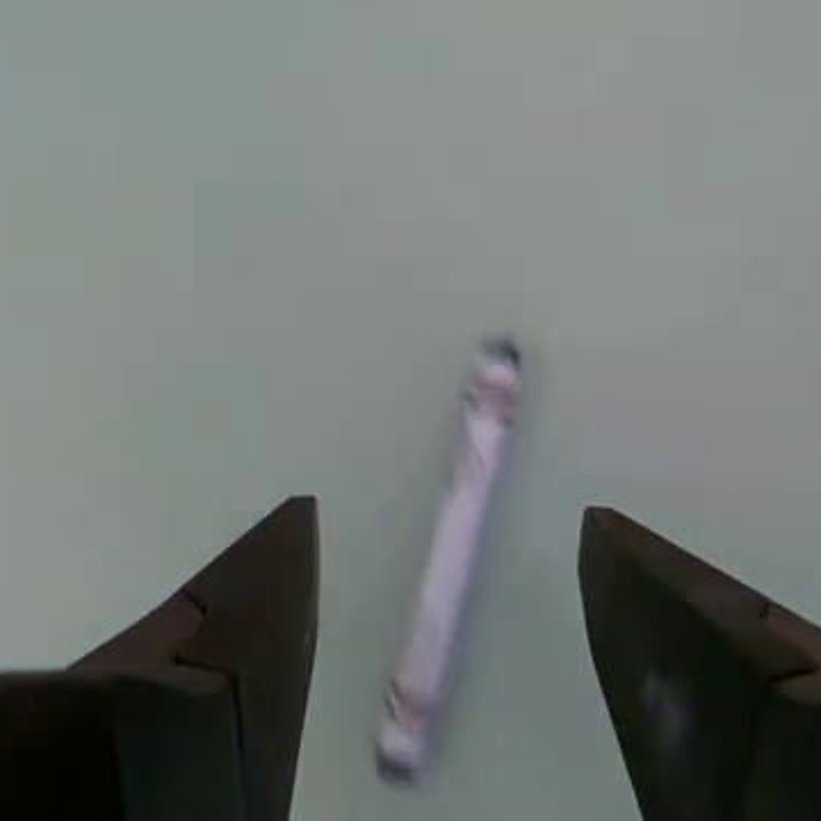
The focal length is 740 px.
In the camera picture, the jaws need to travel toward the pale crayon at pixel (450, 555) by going down.
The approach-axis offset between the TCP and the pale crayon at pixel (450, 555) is 0.039 m.
